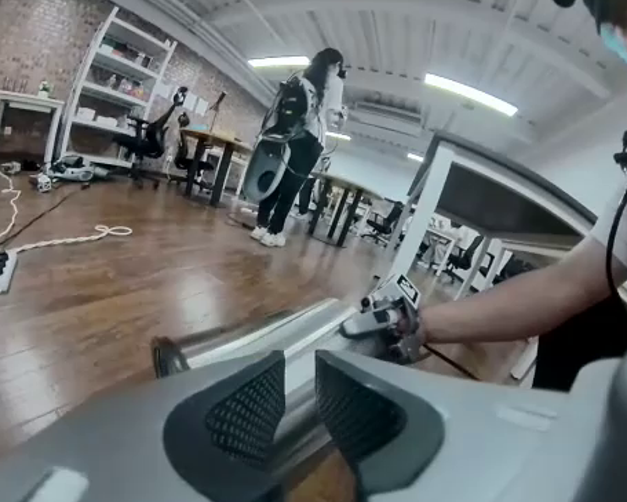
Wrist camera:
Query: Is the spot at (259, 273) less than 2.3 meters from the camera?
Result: Yep.
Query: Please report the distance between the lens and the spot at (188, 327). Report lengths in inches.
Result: Roughly 18.3 inches.
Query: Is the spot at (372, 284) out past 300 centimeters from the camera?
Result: Nope.
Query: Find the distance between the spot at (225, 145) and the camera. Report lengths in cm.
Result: About 190.9 centimeters.
